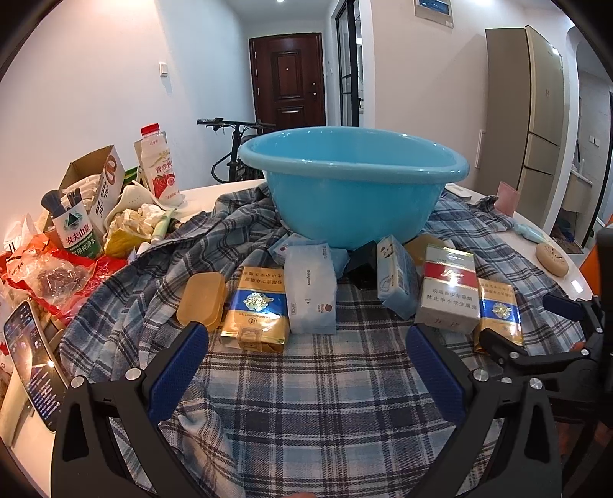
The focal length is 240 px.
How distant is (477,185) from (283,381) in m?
2.091

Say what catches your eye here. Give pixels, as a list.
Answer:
- blue basin (353, 184)

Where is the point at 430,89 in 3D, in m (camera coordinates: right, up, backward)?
(0.856, 1.140, -1.130)

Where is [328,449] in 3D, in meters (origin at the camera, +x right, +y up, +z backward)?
(0.016, -0.131, -0.119)

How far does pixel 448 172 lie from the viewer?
0.176m

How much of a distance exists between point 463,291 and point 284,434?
0.599 feet

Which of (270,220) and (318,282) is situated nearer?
(318,282)

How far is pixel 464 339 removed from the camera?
0.176 metres

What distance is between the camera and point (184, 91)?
3.738 feet

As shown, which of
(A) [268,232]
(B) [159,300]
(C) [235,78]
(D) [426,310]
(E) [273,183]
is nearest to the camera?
(D) [426,310]

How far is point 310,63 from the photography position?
287.5 cm

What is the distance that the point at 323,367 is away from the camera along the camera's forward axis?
0.173 metres

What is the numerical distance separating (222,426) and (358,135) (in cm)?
46.2

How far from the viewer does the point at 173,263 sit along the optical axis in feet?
0.800

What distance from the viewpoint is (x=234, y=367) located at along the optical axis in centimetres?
17.4

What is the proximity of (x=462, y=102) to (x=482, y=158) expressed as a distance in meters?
0.488

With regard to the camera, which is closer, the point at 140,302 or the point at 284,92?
the point at 140,302

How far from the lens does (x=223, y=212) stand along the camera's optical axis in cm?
34.4
